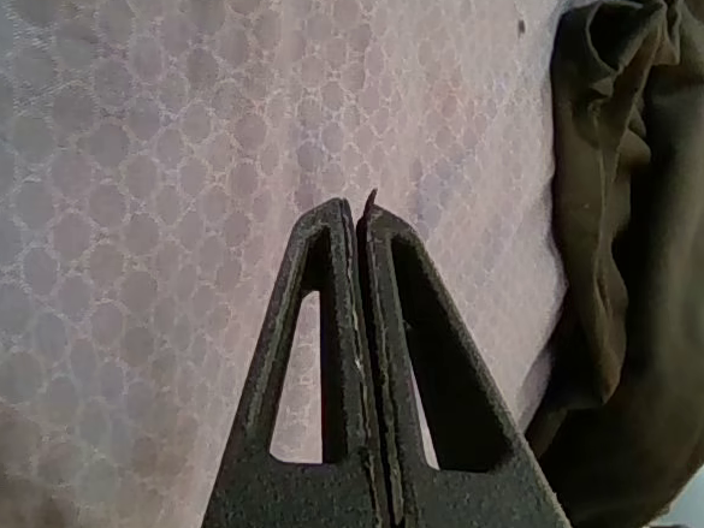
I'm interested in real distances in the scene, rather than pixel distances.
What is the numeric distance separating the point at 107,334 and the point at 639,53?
25.3cm

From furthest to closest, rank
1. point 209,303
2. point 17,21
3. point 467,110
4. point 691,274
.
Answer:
1. point 691,274
2. point 467,110
3. point 209,303
4. point 17,21

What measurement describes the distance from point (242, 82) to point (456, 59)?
93 mm

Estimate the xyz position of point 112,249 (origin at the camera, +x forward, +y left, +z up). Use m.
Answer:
(0.121, 0.038, 0.002)

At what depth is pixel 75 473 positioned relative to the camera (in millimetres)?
124

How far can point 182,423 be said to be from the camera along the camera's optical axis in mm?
144

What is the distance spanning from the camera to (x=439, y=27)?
20.2 centimetres

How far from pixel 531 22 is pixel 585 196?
0.089 metres

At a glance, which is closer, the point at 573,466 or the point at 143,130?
the point at 143,130

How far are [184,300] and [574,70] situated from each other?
209 millimetres

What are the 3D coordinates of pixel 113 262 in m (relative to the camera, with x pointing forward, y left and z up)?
(0.121, 0.038, 0.000)

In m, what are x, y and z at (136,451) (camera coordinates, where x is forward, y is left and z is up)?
(0.134, 0.038, -0.033)

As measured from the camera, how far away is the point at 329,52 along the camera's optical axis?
0.161m

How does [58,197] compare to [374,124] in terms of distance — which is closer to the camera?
[58,197]

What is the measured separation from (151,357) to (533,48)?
0.189 meters

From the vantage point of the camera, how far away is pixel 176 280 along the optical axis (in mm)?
135

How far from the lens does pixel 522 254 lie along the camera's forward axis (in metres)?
0.308

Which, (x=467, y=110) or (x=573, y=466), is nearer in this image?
(x=467, y=110)

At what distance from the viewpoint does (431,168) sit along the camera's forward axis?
8.62 inches

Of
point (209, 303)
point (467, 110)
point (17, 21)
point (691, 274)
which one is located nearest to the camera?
point (17, 21)

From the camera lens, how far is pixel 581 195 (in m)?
0.323

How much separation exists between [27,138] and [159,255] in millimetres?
33

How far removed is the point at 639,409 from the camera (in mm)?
392
